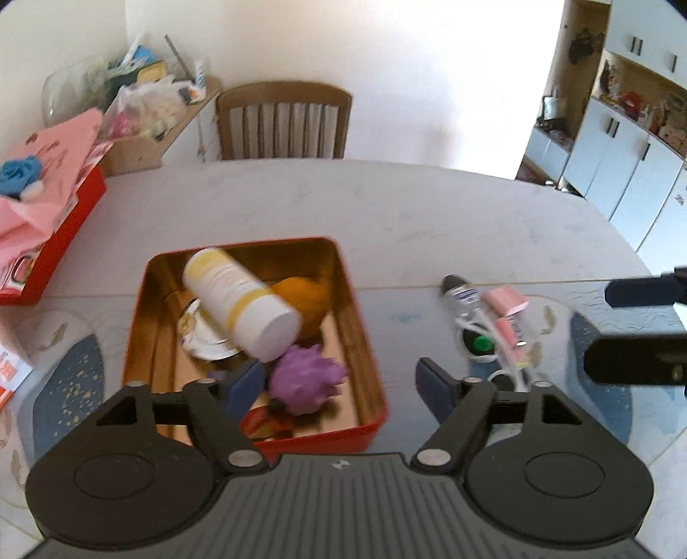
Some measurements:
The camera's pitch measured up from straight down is 44°.
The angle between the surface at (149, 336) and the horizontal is 88°.
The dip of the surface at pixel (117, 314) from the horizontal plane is 0°.
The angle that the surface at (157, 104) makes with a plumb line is 25°.
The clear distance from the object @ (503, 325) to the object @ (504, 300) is 1 cm.
